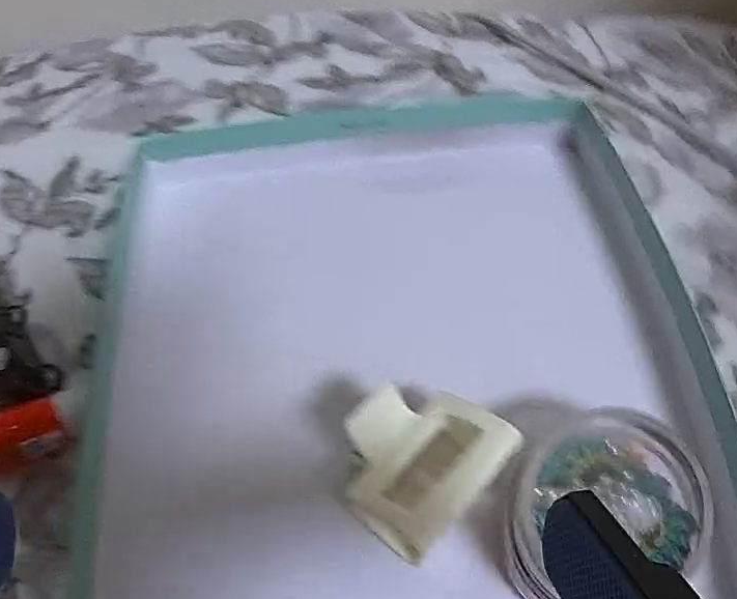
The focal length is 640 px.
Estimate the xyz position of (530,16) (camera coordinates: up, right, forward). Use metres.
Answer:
(0.197, 0.119, 0.409)

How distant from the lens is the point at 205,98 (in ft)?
1.179

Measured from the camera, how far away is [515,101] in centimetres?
30.2

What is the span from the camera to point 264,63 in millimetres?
378

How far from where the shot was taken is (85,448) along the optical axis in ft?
0.657

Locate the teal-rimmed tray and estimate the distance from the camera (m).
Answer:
(97, 404), 0.210 m

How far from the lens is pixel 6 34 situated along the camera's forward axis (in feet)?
1.385

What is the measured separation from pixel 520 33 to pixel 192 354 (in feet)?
0.968

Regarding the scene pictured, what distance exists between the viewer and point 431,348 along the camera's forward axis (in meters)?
0.251

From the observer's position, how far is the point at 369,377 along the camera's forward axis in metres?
0.243

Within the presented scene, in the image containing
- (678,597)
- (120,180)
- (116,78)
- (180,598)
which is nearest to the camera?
(678,597)

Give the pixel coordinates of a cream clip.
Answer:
[424, 466]

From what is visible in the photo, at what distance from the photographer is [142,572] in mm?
197

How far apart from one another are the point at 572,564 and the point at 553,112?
258 millimetres

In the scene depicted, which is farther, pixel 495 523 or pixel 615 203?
pixel 615 203

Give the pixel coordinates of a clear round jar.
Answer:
[605,497]

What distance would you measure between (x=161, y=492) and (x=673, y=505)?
6.93 inches

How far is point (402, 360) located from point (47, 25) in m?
0.394

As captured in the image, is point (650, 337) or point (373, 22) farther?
point (373, 22)

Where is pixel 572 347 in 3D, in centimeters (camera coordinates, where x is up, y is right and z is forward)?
(-1.9, 8.3, 24.9)
